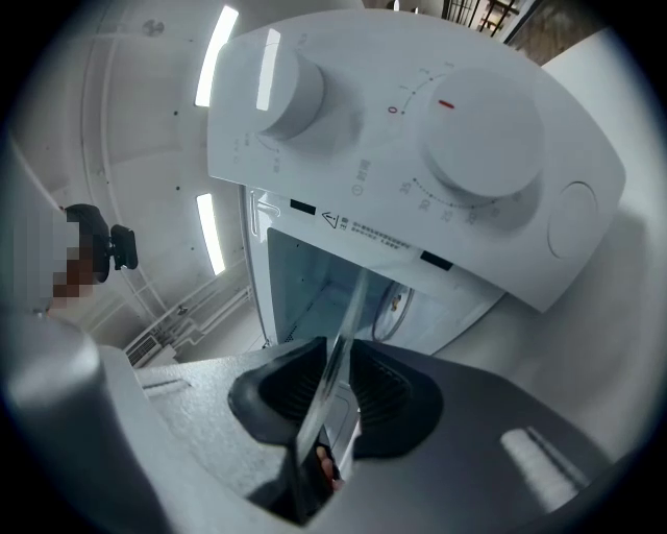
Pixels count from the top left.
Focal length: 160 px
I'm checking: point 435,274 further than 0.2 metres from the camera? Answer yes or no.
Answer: no
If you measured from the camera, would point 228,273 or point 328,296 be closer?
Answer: point 328,296
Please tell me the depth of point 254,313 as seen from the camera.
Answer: 2.99 metres
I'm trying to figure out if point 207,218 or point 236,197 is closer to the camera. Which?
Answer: point 207,218
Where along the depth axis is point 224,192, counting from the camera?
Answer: 2.35 metres
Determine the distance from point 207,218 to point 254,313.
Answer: 2.17 metres
